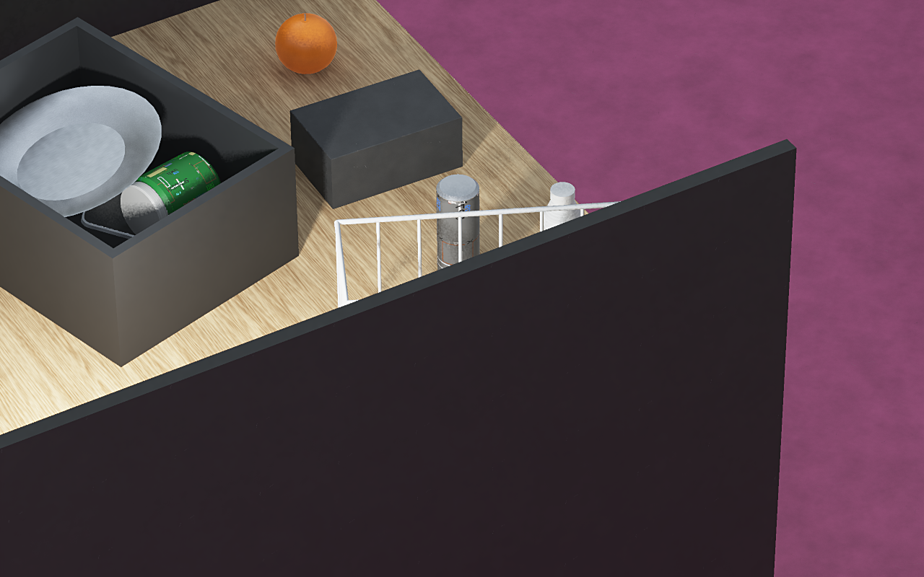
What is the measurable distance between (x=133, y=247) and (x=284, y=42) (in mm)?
600

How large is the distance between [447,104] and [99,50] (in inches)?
17.64

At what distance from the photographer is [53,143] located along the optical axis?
5.311 m

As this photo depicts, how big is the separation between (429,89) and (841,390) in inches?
41.98

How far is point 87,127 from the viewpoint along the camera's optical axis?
531.8cm

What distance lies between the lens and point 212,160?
5.304m

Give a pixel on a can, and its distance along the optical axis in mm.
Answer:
(457,200), 5162 mm

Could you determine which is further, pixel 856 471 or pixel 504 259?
pixel 856 471

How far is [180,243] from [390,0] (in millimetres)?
1942

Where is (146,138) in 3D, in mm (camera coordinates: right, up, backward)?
(-393, 187, -5257)

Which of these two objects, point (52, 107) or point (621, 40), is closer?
point (52, 107)

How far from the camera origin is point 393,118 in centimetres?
537.6

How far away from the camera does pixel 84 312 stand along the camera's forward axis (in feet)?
16.818

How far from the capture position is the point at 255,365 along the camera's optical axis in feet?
14.997

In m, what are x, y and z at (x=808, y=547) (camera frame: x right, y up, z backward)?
(0.488, -0.365, -5.944)

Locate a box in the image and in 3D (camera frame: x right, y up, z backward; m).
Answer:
(376,138), at (-0.108, 0.190, -5.343)

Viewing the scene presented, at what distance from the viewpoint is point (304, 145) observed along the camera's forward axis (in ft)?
17.654

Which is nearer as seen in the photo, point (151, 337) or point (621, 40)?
point (151, 337)

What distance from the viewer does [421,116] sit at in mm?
5379
